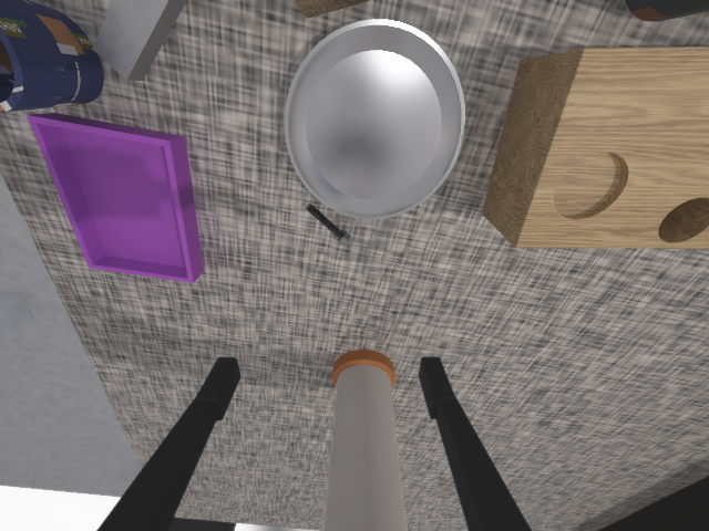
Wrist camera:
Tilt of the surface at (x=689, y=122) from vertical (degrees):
90 degrees
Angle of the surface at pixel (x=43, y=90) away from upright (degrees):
2 degrees
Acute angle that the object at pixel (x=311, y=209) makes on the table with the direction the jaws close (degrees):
45 degrees
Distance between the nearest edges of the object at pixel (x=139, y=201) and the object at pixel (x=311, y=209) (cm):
11 cm
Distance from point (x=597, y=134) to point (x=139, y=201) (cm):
38 cm
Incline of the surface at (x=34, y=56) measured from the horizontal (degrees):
88 degrees
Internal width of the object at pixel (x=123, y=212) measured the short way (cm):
10 cm
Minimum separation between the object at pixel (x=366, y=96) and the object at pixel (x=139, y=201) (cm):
9 cm
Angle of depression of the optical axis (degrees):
58 degrees
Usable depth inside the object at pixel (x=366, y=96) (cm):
1 cm
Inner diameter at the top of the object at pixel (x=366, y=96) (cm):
14 cm
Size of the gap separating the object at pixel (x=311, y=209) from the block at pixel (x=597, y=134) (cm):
13 cm
